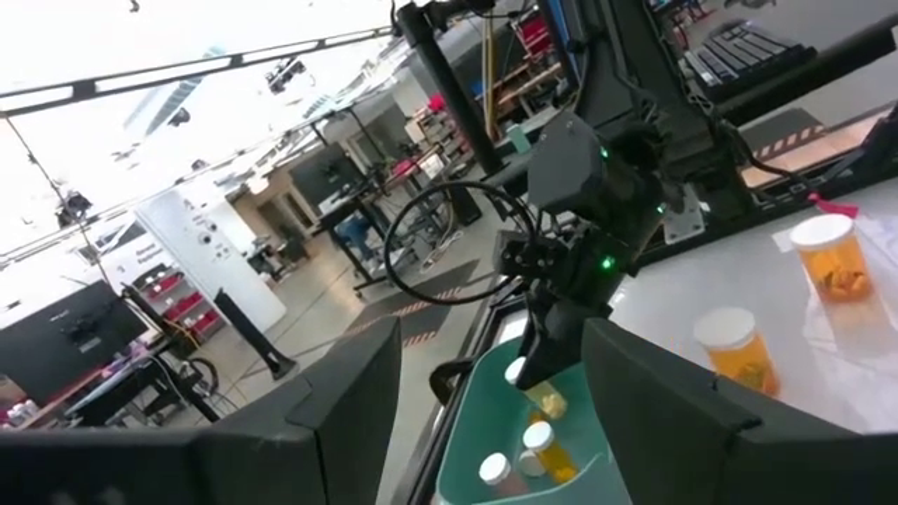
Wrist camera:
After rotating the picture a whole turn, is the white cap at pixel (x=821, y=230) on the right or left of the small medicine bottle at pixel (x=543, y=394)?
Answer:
right
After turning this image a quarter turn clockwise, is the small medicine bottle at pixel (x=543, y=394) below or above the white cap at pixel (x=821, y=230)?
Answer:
above
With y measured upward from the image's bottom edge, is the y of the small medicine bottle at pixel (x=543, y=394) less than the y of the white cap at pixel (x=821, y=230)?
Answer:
yes
